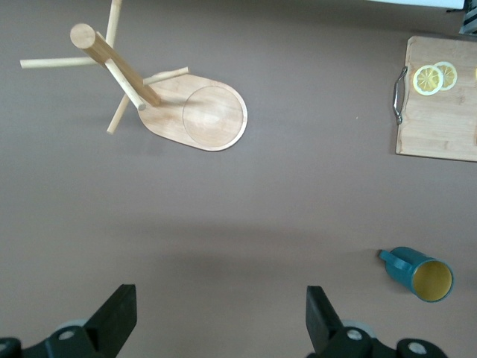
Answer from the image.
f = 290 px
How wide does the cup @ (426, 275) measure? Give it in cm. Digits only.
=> 6.9
